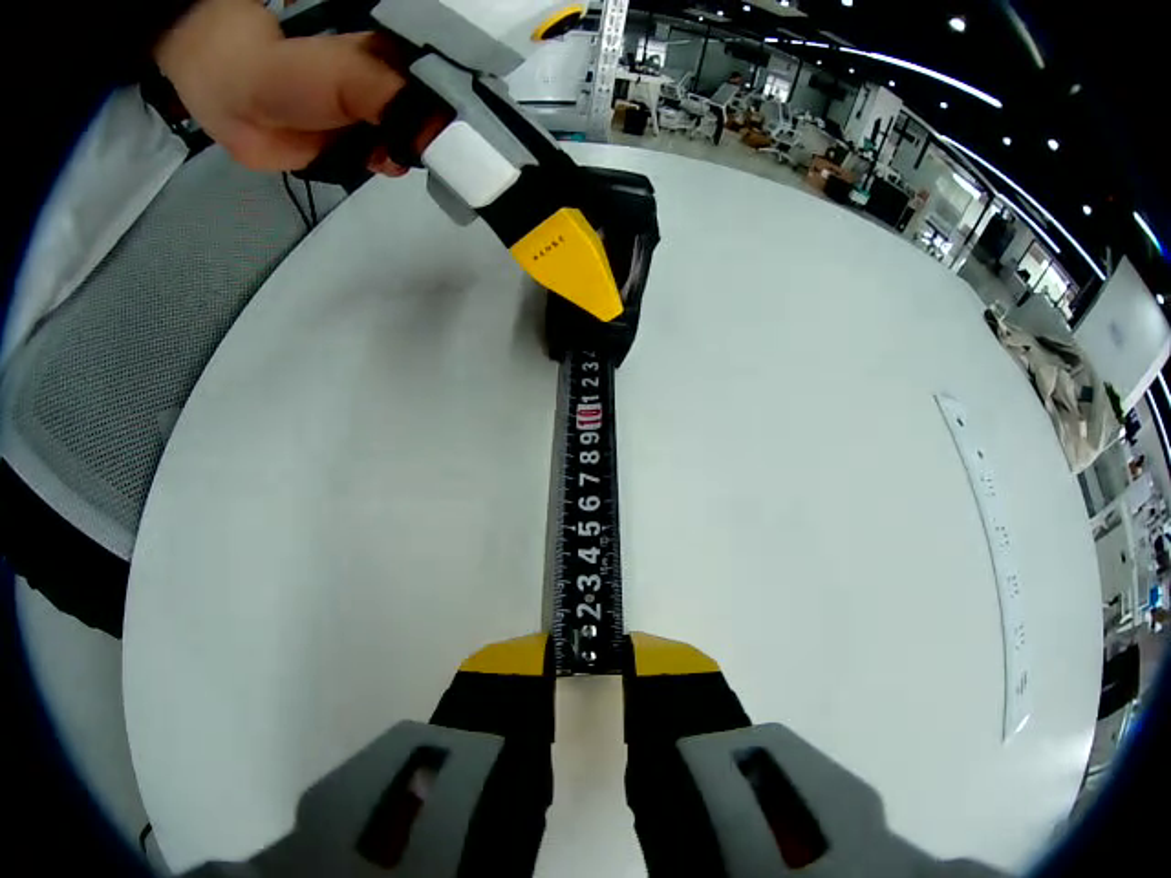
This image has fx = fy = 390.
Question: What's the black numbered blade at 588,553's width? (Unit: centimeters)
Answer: Maybe 2.3 cm.

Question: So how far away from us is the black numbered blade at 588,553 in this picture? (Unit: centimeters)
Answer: About 12.6 cm from the camera.

